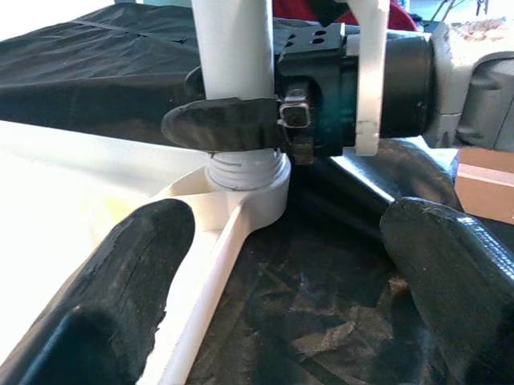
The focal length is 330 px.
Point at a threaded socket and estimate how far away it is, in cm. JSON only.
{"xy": [248, 180], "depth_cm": 17.8}
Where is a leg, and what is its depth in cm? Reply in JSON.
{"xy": [232, 48], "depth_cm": 14.7}
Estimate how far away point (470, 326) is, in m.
0.063
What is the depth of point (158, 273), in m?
0.074
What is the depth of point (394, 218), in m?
0.095
